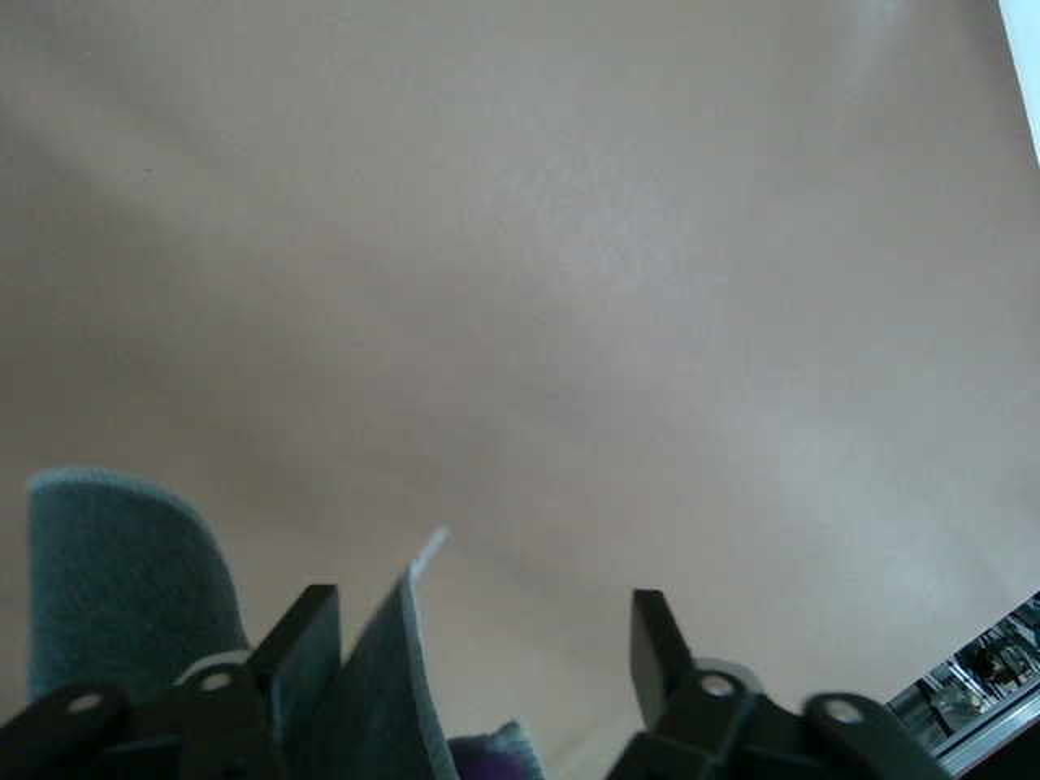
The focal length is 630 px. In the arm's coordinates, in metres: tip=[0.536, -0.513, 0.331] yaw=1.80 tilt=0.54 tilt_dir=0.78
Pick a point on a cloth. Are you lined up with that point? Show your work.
Cloth: at (384, 691)
Going straight down, the gripper lands at: (363, 254)
Error right in the picture ≈ -0.026 m (measured parallel to the ground, though from here the point appears right of the landing spot)
Error up in the picture ≈ 0.006 m (measured parallel to the ground, though from here the point appears below the landing spot)
Picture right, in the arm's axes = (cos(yaw), sin(yaw)) = (cos(1.80), sin(1.80)) = (-0.227, 0.974)
Picture up, in the arm's axes = (-sin(yaw), cos(yaw)) = (-0.974, -0.227)
Move = error right * picture right + error up * picture up = -0.026 * (-0.227, 0.974) + 0.006 * (-0.974, -0.227) = (0.000, -0.027) m
Target = tip + move = (0.536, -0.513) + (0.000, -0.027) = (0.536, -0.540) m
Distance to move = sqrt(0.000^2 + (-0.027)^2) = 0.027 m
Lined up (within 0.02 m)? 0.027 >= 0.02, so no
